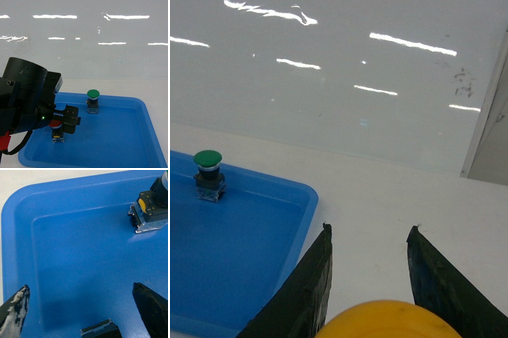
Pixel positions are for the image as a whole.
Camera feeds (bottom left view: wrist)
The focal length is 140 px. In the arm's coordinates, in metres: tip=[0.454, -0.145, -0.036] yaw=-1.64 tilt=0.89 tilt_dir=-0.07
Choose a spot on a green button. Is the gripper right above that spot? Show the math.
Green button: pixel (159, 196)
Spot straight below the gripper: (79, 296)
Offset right in the picture: about 0.071 m
Offset up in the picture: about 0.079 m
Picture right, in the arm's axes = (cos(yaw), sin(yaw)) = (cos(-1.64), sin(-1.64)) = (-0.069, -0.998)
Picture up, in the arm's axes = (-sin(yaw), cos(yaw)) = (0.998, -0.069)
Move = offset right * picture right + offset up * picture up = 0.071 * (-0.069, -0.998) + 0.079 * (0.998, -0.069) = (0.074, -0.076) m
Goal = tip + move = (0.454, -0.145) + (0.074, -0.076) = (0.528, -0.221) m
Distance to move = sqrt(0.074^2 + (-0.076)^2) = 0.106 m
Lined up (within 0.02 m)? 0.106 >= 0.02, so no
